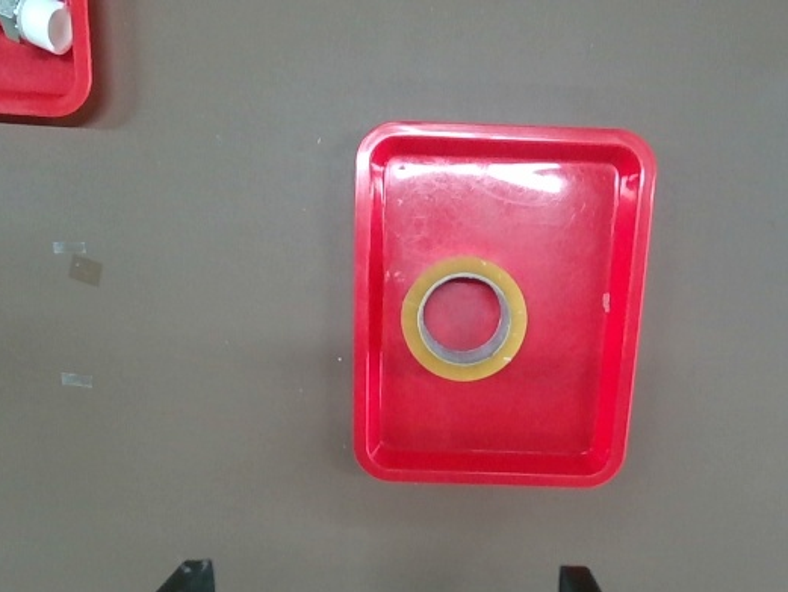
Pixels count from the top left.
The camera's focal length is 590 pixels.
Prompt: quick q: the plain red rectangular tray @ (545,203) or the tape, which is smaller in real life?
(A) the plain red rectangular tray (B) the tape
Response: (B)

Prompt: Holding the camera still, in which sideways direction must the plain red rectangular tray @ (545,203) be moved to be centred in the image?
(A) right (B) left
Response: (B)

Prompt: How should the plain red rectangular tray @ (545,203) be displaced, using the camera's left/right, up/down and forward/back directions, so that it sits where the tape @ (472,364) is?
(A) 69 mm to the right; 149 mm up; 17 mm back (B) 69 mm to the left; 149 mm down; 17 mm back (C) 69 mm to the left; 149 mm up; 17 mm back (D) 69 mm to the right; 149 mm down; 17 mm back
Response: (B)

